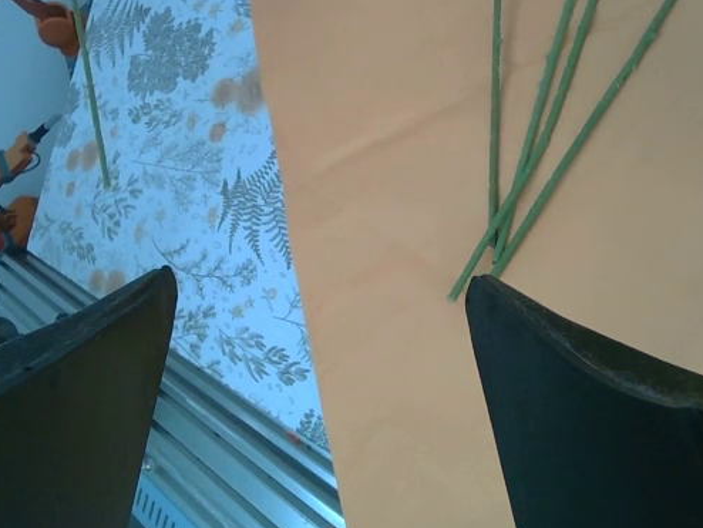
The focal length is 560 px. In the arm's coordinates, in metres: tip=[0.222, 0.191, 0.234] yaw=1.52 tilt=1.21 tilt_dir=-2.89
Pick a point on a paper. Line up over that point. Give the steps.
Paper: pixel (653, 244)
Going straight down, the gripper lands at: (566, 318)
Error right in the image ≈ 0.048 m
Error up in the image ≈ 0.037 m
Image right, in the arm's axes = (cos(yaw), sin(yaw)) = (cos(1.52), sin(1.52)) = (0.051, 0.999)
Image up, in the arm's axes = (-sin(yaw), cos(yaw)) = (-0.999, 0.051)
Move = error right × image right + error up × image up = 0.048 × (0.051, 0.999) + 0.037 × (-0.999, 0.051) = (-0.035, 0.050) m
Goal = tip + move = (0.222, 0.191) + (-0.035, 0.050) = (0.187, 0.241) m
Distance to move = √((-0.035)² + 0.050²) = 0.061 m
Lined up to begin with (within 0.02 m)? 0.061 ≥ 0.02, so no
